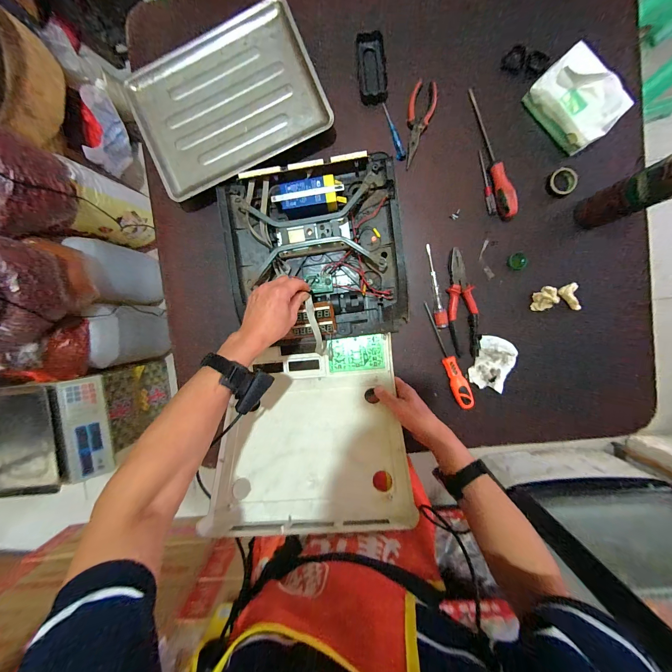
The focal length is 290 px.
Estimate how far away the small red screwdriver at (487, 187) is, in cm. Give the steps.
Opposite edges: (480, 151), (492, 215)
Physical size across the line of sight ~ 12.6 cm
Size in pixels = sqrt((492 - 480)**2 + (215 - 151)**2) = 65 px
Distance from the camera = focal length * physical size / size in pixels = 290 * 12.6 / 65 = 56.2 cm
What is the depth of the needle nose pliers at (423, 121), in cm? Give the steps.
Opposite edges: (428, 83), (409, 168)
Physical size across the line of sight ~ 16.4 cm
Size in pixels = sqrt((428 - 409)**2 + (168 - 83)**2) = 87 px
Distance from the camera = focal length * physical size / size in pixels = 290 * 16.4 / 87 = 54.7 cm
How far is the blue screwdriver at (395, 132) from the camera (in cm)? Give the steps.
Opposite edges: (385, 103), (401, 161)
Physical size across the line of sight ~ 11.6 cm
Size in pixels = sqrt((401 - 385)**2 + (161 - 103)**2) = 60 px
Distance from the camera = focal length * physical size / size in pixels = 290 * 11.6 / 60 = 56.1 cm
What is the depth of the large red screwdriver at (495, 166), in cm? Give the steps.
Opposite edges: (471, 89), (504, 220)
Physical size across the line of sight ~ 25.4 cm
Size in pixels = sqrt((504 - 471)**2 + (220 - 89)**2) = 135 px
Distance from the camera = focal length * physical size / size in pixels = 290 * 25.4 / 135 = 54.6 cm
